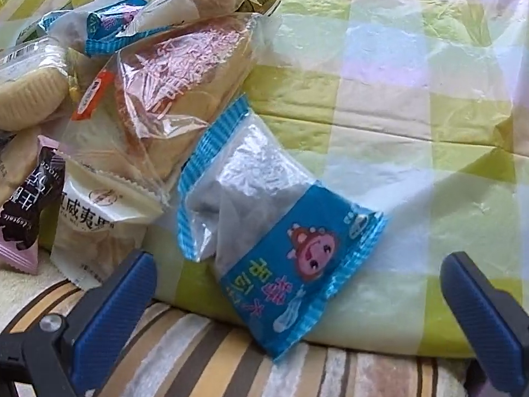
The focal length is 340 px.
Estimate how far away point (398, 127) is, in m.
0.181
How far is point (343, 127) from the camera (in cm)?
18.1
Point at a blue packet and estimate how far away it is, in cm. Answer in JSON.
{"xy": [283, 241], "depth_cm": 11.9}
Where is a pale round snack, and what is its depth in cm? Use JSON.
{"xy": [22, 103], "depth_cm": 14.9}
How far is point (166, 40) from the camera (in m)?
0.148
